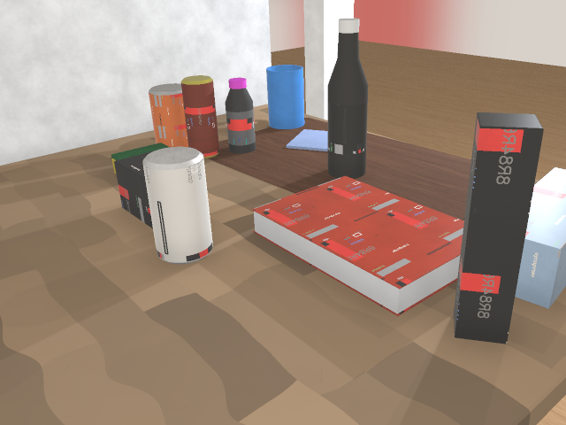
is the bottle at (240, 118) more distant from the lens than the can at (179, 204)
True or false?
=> True.
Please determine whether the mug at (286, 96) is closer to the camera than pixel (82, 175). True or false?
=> False.
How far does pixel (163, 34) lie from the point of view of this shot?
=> Pixel (163, 34) sits about 107.1 centimetres away.
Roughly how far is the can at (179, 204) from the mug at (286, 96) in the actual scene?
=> Roughly 52.9 centimetres in a straight line.
